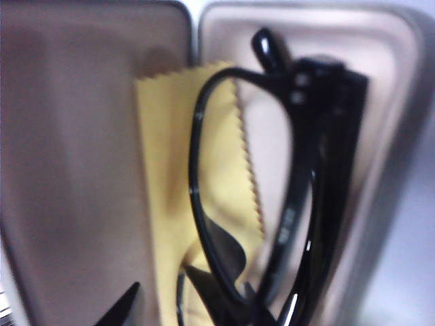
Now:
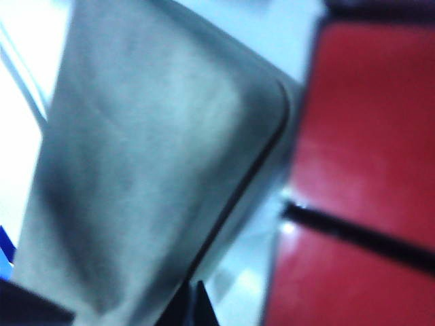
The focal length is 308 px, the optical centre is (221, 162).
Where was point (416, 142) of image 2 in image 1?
out of view
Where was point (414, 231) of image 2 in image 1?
out of view
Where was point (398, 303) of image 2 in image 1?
out of view
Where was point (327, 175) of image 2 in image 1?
out of view
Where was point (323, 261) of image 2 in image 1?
out of view
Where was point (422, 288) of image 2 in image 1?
out of view
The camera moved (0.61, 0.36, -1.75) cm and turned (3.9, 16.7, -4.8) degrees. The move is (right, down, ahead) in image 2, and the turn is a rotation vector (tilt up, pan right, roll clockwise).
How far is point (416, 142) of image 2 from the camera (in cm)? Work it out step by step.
Match in image 1: out of view, so can't triangulate
Depth ≈ 6.7 cm
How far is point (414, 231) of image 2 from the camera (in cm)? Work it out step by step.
Match in image 1: out of view, so can't triangulate
Depth ≈ 7.2 cm
